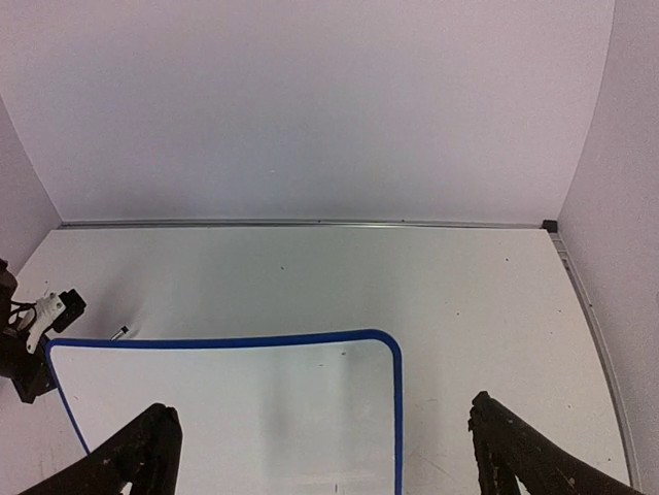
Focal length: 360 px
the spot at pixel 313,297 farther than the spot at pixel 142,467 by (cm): 43.3
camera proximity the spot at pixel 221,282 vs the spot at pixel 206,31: spot at pixel 206,31
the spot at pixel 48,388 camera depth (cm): 32.2
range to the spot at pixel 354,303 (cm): 49.2
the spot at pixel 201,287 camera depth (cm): 53.8
